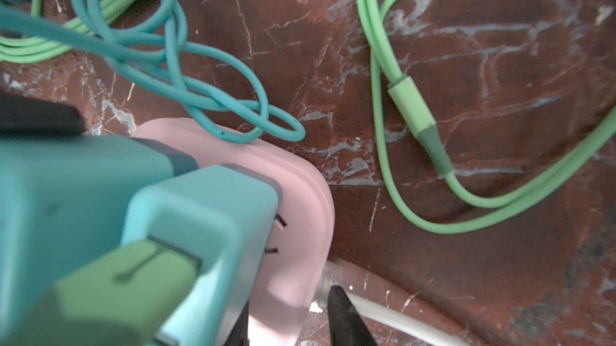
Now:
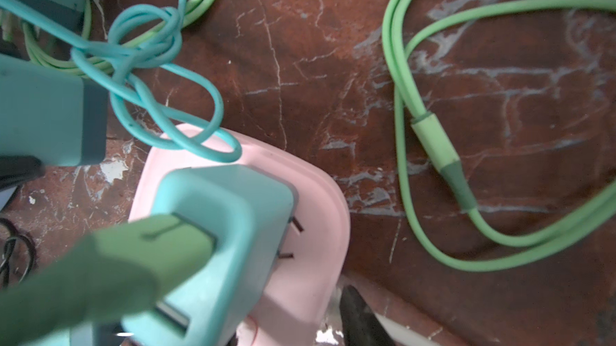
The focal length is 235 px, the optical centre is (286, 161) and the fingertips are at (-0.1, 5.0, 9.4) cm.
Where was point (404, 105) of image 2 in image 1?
[381, 70]
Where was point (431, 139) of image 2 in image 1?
[408, 104]
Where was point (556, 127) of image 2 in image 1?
[533, 85]
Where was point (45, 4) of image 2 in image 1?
out of view
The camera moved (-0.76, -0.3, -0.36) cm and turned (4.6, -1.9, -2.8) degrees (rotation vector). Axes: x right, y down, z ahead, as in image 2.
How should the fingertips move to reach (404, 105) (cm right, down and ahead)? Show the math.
Same point in image 1: (381, 70)
Lens distortion: small
Corrected for the turn = (381, 70) rotated by (-4.6, 1.9, 2.8) degrees = (391, 95)
Disparity in x = 391 - 404 = -13 px
Pixels from centre = 391 - 286 = 105 px
Depth = (focal length × move right - pixels from centre × move ahead) / disparity = (235 × (-0.76) - 105 × (-0.36)) / (-13) = (-178.6 - (-37.8)) / (-13) = -140.8 / (-13) = 10.8 cm
Right of the camera ≈ 5.5 cm
Down from the camera ≈ -2.4 cm
Offset = (right, down, depth) - fingertips = (5.5, -2.4, 10.8) - (-0.1, 5.0, 9.4) = (5.6, -7.4, 1.4) cm
Is that point where the fingertips would close? no
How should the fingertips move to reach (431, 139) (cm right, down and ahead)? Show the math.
Same point in image 1: (408, 104)
Lens distortion: small
Corrected for the turn = (408, 104) rotated by (-4.6, 1.9, 2.8) degrees = (418, 129)
Disparity in x = 418 - 431 = -13 px
Pixels from centre = 418 - 286 = 132 px
Depth = (focal length × move right - pixels from centre × move ahead) / disparity = (235 × (-0.76) - 132 × (-0.36)) / (-13) = (-178.6 - (-47.52)) / (-13) = -131.08 / (-13) = 10.1 cm
Right of the camera = (x - centre x) × depth / focal length = (431 - 286) × 10.1 / 235 = 6.2 cm
Down from the camera = (y - centre y) × depth / focal length = (139 - 161) × 10.1 / 235 = -0.9 cm
Offset = (right, down, depth) - fingertips = (6.2, -0.9, 10.1) - (-0.1, 5.0, 9.4) = (6.3, -5.9, 0.7) cm
Is that point where the fingertips would close? no
